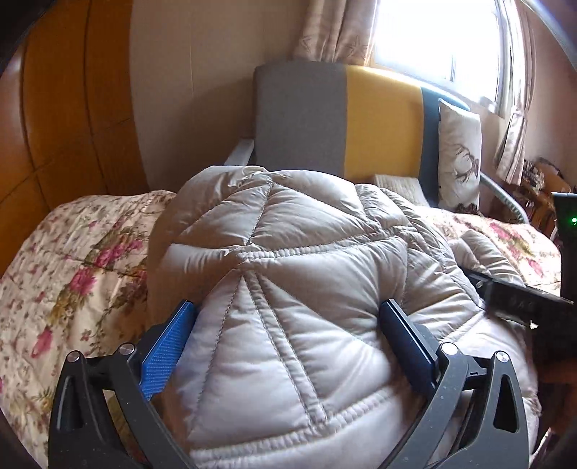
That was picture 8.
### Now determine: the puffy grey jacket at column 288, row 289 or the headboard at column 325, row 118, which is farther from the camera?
headboard

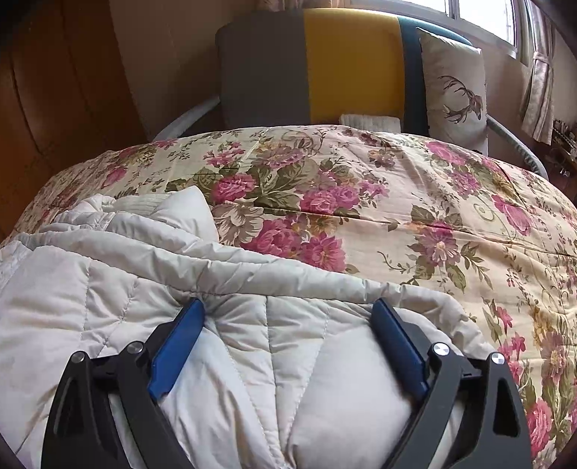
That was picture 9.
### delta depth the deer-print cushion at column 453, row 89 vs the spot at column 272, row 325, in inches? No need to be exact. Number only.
18

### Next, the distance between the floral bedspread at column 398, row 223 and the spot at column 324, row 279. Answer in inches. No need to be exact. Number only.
5

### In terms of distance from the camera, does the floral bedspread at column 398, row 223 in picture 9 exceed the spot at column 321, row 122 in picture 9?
No

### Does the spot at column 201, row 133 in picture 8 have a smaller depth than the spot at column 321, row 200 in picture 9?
No

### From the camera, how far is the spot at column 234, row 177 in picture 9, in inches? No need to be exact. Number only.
10

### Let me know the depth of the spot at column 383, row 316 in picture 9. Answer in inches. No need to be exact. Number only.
4

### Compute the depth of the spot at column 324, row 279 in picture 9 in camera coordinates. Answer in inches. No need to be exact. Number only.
5

